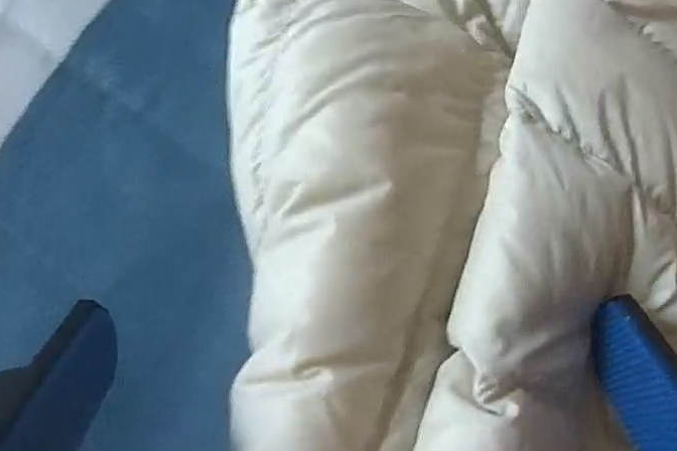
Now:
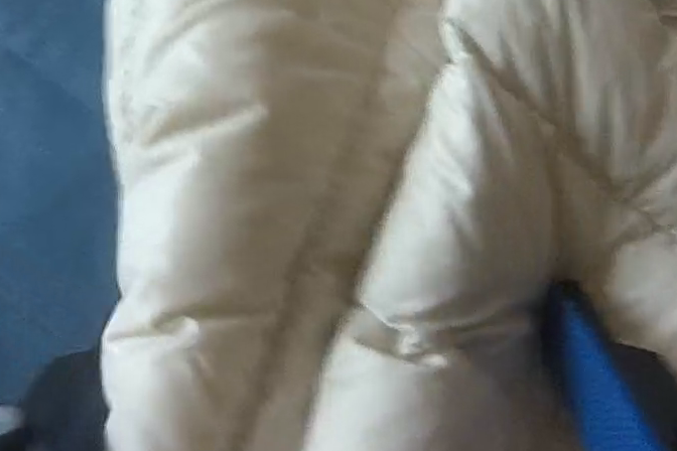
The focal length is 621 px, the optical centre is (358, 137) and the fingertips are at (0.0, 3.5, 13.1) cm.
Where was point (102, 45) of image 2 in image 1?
[227, 113]
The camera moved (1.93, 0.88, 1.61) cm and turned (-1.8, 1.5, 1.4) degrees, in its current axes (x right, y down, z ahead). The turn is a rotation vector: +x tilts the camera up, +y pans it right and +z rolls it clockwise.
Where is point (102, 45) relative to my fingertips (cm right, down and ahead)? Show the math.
Same point in image 1: (227, 113)
Lens distortion: too large to triangulate
Depth ~ 13.6 cm
Right of the camera ~ -6.0 cm
Down from the camera ~ -2.2 cm
From the fingertips = (right, down, depth) - fingertips = (-6.0, -2.2, 13.6) - (0.0, 3.5, 13.1) = (-6.0, -5.7, 0.5) cm
Would closing now pinch that exact spot? no
